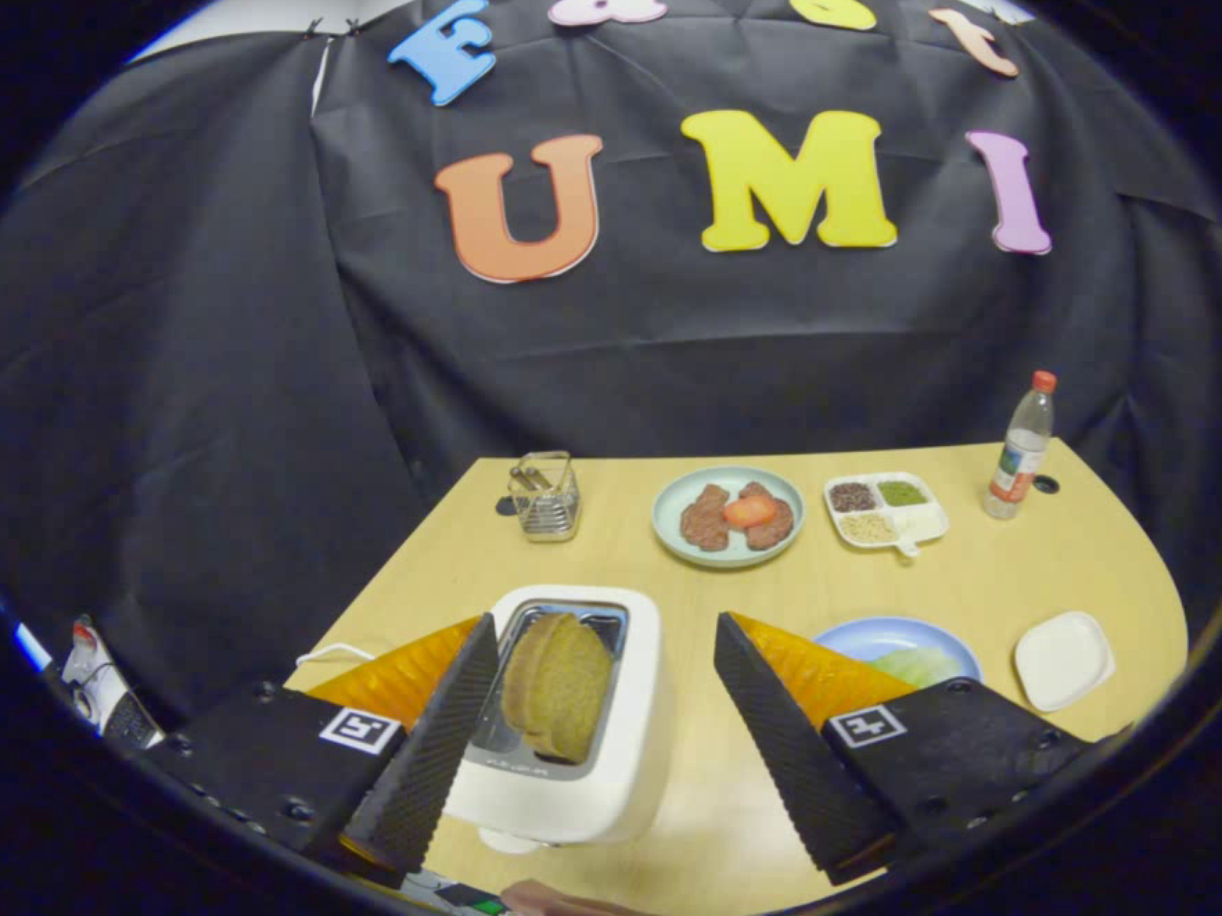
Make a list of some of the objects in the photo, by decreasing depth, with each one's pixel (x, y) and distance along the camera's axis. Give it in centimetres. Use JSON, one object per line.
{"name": "orange letter U", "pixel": [484, 244], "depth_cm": 73.6}
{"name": "light blue plate", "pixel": [668, 506], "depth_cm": 61.4}
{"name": "yellow letter M", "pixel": [834, 164], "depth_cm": 58.1}
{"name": "cooked meat piece", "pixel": [704, 525], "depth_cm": 56.3}
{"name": "metal wire basket", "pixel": [543, 488], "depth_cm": 56.3}
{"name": "white divided dish", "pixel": [912, 525], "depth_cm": 48.4}
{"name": "blue plate", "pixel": [863, 639], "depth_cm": 34.3}
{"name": "green lettuce", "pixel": [920, 667], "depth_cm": 27.8}
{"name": "bread slice", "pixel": [556, 682], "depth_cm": 18.9}

